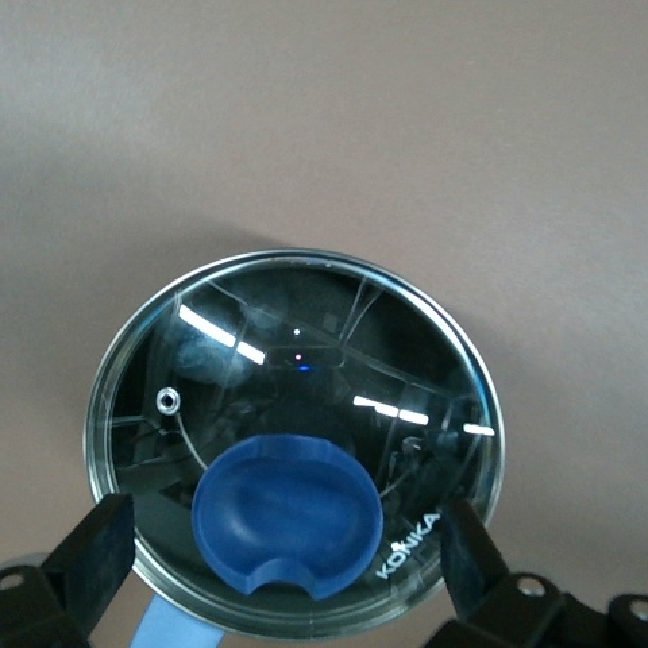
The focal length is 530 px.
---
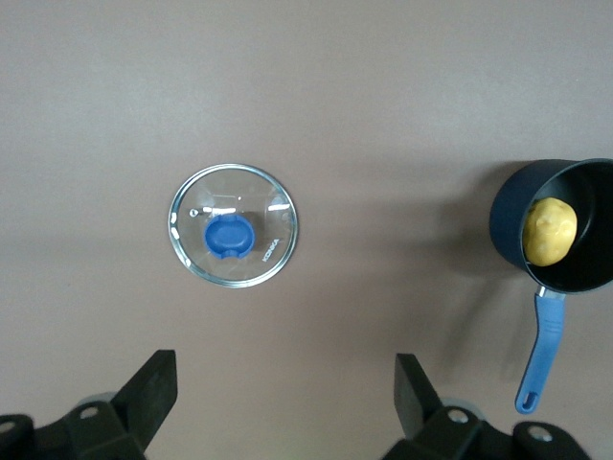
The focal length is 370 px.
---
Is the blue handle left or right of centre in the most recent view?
right
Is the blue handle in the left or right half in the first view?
left
